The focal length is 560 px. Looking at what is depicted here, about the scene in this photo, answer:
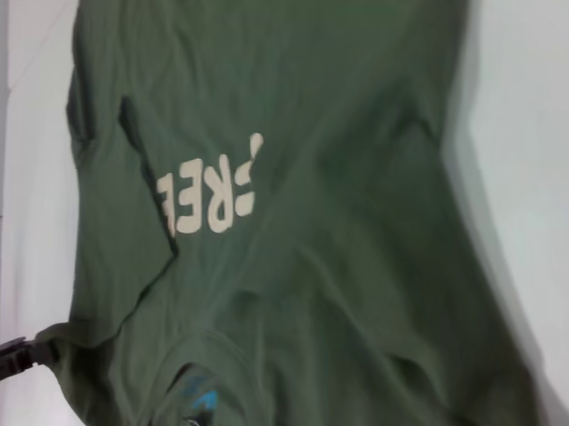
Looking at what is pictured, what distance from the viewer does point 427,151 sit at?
243 millimetres

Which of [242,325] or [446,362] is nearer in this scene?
[446,362]

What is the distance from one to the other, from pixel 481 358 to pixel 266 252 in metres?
0.138

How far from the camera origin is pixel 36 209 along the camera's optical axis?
75.8 cm

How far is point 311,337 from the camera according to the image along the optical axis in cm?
29.3

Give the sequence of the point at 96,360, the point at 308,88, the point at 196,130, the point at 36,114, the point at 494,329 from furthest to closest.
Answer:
the point at 36,114, the point at 96,360, the point at 196,130, the point at 308,88, the point at 494,329

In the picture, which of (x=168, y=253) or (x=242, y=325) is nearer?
(x=242, y=325)

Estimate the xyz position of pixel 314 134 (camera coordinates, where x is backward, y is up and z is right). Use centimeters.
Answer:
(-29.5, 4.1, 1.6)

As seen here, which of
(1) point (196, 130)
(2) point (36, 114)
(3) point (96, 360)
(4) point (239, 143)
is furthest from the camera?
(2) point (36, 114)

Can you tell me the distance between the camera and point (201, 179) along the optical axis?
1.337ft

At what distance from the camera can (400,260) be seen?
240mm

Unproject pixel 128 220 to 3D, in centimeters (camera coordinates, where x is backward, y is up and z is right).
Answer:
(-49.8, -0.6, -13.6)

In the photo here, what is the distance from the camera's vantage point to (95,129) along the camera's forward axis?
0.580 meters

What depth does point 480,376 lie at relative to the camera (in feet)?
0.701

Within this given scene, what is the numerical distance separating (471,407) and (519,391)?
19 mm

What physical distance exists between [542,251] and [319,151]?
0.114 metres

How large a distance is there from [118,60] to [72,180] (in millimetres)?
166

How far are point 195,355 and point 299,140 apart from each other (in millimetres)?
174

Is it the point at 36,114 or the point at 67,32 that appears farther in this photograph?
the point at 36,114

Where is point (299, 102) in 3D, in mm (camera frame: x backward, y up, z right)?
(-320, 63, 9)

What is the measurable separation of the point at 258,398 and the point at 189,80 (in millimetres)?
238

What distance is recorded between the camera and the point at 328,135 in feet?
0.920

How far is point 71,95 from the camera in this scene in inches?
24.37
